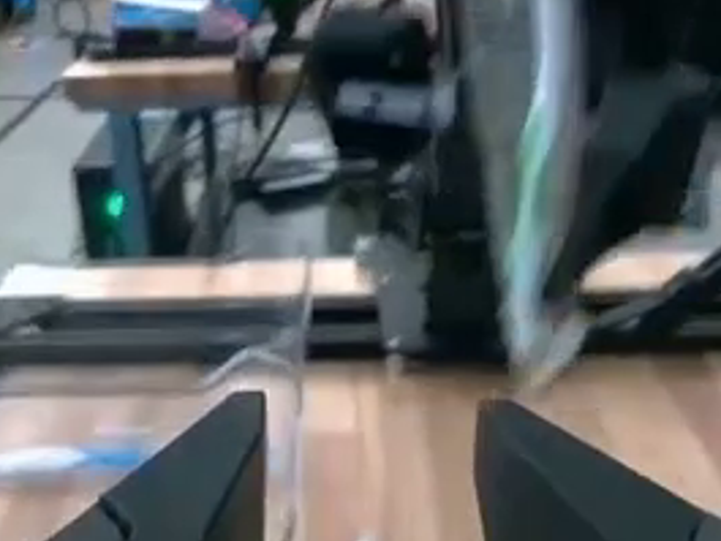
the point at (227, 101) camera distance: 1.65 m
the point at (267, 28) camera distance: 1.78 m
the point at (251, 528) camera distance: 0.09 m
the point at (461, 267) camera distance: 0.65 m
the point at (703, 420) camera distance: 0.60 m
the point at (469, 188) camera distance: 0.60 m
